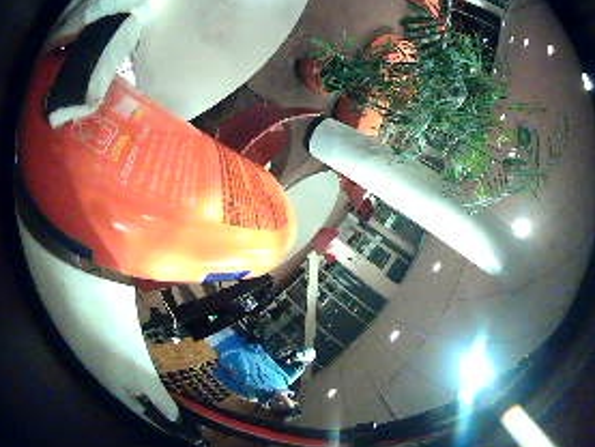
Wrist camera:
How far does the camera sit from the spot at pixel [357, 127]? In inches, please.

62.0

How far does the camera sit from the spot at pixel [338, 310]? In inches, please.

219.3

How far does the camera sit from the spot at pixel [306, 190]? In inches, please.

35.7

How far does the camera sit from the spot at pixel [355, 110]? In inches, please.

57.9

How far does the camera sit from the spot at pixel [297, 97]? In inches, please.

49.5

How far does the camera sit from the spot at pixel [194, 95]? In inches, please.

9.8

